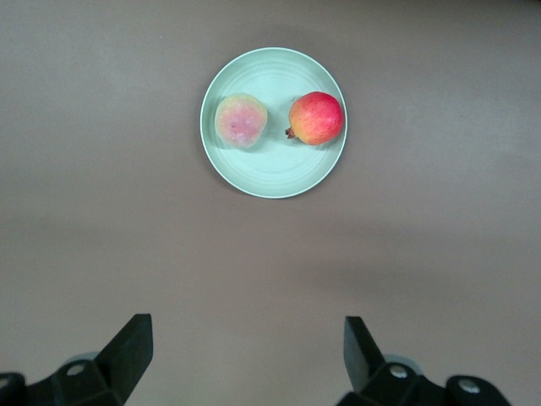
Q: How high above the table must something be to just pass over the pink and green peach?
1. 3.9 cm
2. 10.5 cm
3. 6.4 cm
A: 3
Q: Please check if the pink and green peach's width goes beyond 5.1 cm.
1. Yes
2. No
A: 1
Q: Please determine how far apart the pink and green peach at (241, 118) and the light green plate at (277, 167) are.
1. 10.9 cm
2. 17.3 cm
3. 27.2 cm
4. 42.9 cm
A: 1
